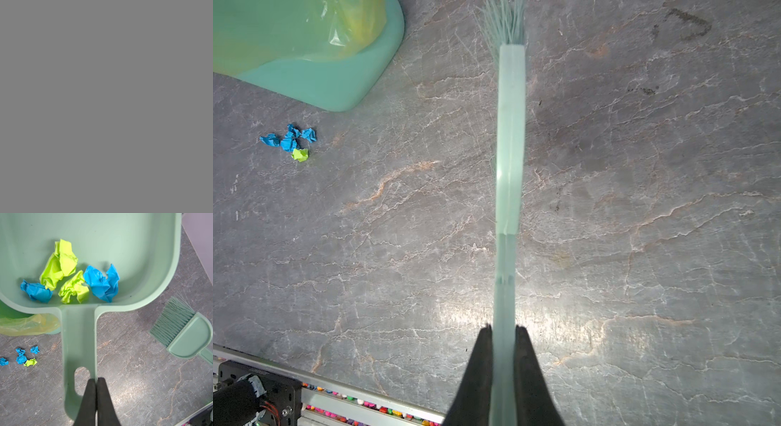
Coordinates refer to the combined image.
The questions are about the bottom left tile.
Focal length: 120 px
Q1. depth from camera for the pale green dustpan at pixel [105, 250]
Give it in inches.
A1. 4.8 inches

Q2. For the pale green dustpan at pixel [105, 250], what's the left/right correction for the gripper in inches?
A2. 0.6 inches to the right

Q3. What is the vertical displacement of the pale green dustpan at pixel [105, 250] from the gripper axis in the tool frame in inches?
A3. 3.6 inches up

